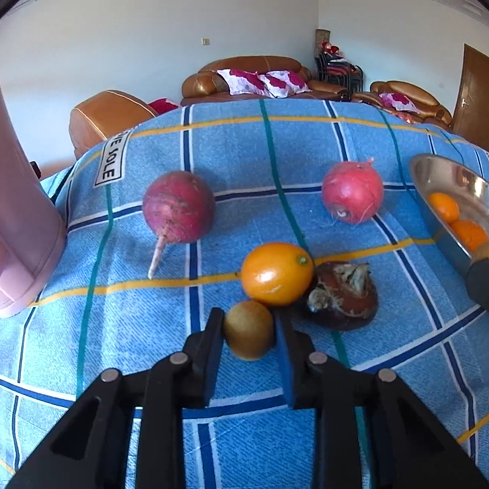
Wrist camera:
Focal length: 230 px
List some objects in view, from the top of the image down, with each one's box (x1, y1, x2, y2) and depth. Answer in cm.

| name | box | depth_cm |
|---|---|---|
| brown leather sofa | [181, 56, 348, 106] | 175.3 |
| floral pillow | [217, 69, 271, 97] | 171.8 |
| floral pillow | [266, 70, 313, 94] | 211.4 |
| floral pillow | [258, 74, 295, 98] | 189.5 |
| brown leather sofa | [69, 90, 158, 159] | 75.0 |
| floral pillow | [379, 93, 420, 114] | 205.4 |
| floral pillow | [148, 98, 180, 115] | 141.7 |
| pink radish | [322, 158, 384, 224] | 14.6 |
| pink radish | [142, 171, 215, 279] | 13.6 |
| brown water chestnut | [306, 261, 378, 331] | 10.8 |

